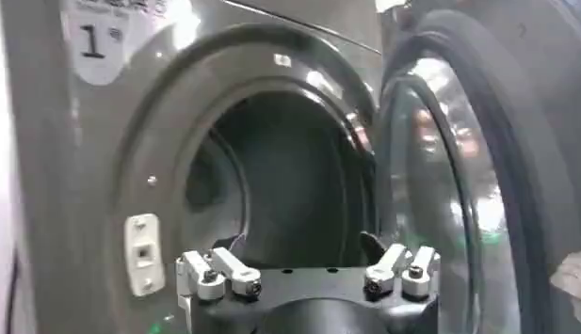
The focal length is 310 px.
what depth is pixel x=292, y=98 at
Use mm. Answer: 513 mm
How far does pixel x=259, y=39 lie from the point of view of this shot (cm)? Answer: 45.6 cm
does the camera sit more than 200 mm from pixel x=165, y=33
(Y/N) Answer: Y
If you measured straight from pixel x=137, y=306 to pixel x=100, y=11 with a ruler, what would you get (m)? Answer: 0.308 m
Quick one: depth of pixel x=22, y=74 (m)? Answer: 0.293 m
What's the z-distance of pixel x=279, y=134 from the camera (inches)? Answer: 19.8 in
